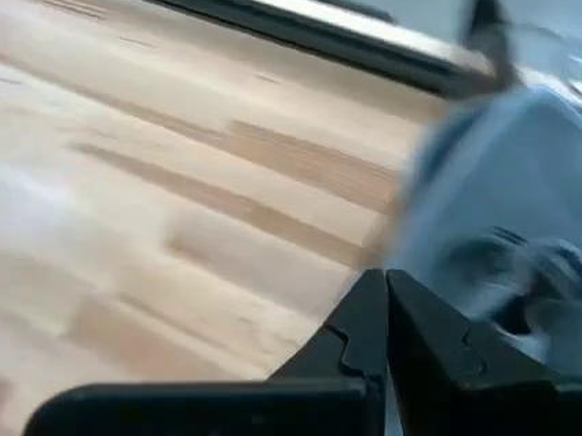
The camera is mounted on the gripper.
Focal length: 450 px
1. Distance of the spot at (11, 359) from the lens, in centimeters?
36.8 centimeters
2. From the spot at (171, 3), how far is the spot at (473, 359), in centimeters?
40.1 centimeters
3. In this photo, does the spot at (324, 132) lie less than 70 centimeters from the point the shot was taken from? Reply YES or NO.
YES
